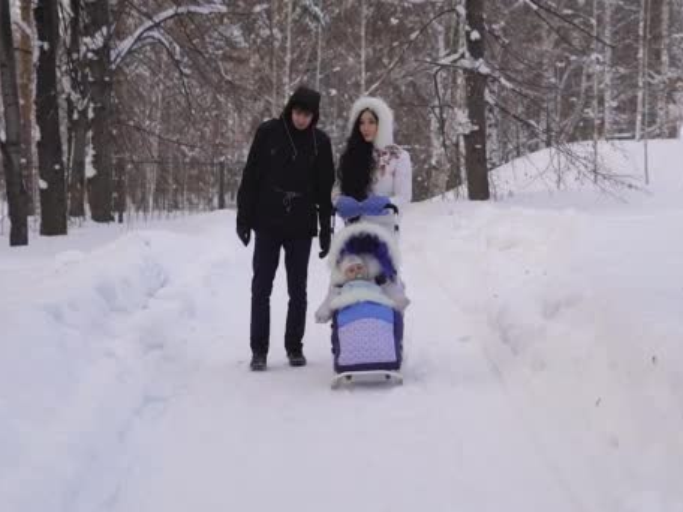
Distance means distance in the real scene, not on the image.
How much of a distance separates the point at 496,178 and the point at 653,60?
19.7 metres

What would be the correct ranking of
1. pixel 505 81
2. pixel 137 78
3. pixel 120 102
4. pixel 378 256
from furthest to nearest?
pixel 137 78 > pixel 120 102 > pixel 505 81 > pixel 378 256

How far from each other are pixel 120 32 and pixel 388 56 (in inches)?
339

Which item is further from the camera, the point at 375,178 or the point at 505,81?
the point at 505,81

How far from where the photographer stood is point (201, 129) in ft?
90.2

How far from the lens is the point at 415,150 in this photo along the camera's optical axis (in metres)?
29.5

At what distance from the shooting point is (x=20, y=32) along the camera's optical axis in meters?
23.0

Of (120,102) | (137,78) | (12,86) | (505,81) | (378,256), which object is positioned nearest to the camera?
(378,256)

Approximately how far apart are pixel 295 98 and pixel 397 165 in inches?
36.2

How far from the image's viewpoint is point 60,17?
52.9 feet

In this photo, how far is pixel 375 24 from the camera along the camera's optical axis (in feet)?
82.2

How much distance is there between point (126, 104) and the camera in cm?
2226

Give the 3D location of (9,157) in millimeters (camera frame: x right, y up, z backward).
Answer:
(-5154, 1526, -12648)

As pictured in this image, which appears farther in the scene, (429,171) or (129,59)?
(429,171)

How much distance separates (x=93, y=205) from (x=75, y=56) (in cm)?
339

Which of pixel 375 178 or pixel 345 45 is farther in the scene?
pixel 345 45

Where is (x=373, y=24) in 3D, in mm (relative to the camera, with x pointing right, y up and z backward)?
(1022, 7315, -25152)

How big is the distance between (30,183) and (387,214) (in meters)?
21.7

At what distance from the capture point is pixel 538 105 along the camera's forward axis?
15.7 metres

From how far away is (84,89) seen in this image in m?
17.4

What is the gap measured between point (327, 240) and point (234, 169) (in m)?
21.1

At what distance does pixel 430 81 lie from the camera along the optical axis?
1057 inches

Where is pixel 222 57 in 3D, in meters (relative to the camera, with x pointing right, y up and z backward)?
(-2.89, 4.83, -19.53)
